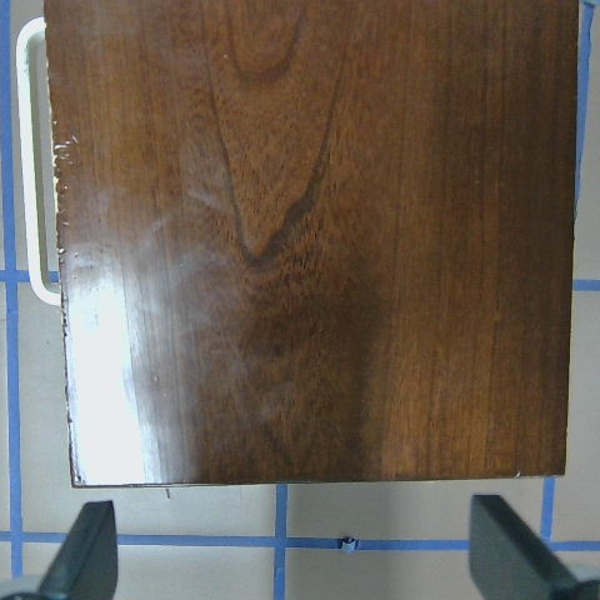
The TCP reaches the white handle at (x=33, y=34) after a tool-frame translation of 14 centimeters to the left, 19 centimeters up and 20 centimeters forward.
